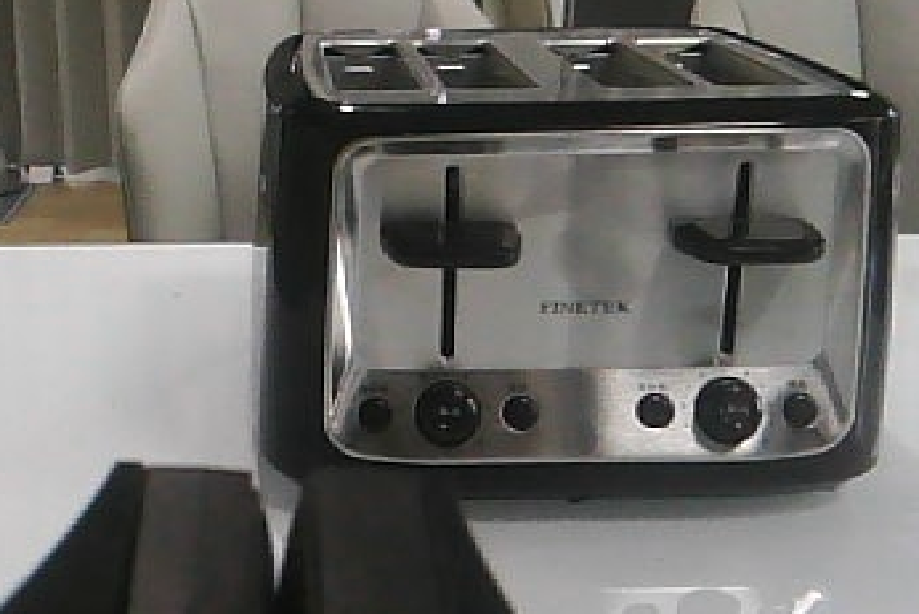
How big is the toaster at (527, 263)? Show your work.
True size: about 25.3 cm
Opposite edges: (261, 263), (891, 263)
Size in the image = 891 - 261 = 630 px
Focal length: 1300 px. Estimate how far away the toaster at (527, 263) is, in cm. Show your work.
Distance = focal length * true size / size in the image = 1300 * 25.3 / 630 = 52.2 cm
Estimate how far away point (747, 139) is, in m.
0.508
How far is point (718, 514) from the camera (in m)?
0.555
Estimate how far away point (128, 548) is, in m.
0.100
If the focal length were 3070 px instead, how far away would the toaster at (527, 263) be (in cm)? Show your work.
Distance = focal length * true size / size in the image = 3070 * 25.3 / 630 = 123.3 cm
